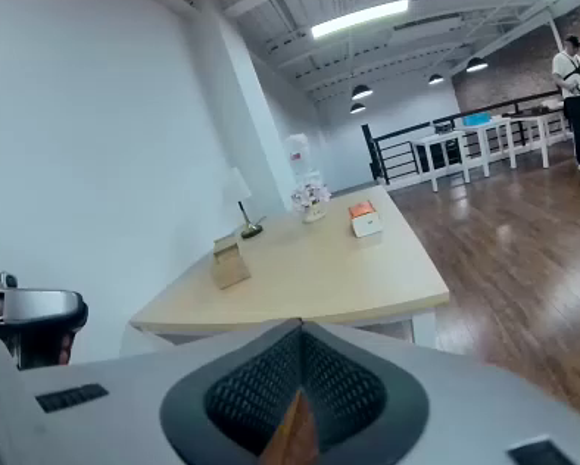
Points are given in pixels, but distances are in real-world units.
How far off is pixel column 383, row 178 from pixel column 340, row 52?
Roughly 2.91m
If I drew a straight line from pixel column 402, row 116 to pixel column 262, row 150, how long would it be?
Roughly 4.68m
am i right that pixel column 262, row 150 is further from camera than pixel column 170, row 221
True or false?
True
Checking: how far is pixel column 333, row 308 from my camera right now?
Roughly 0.47m
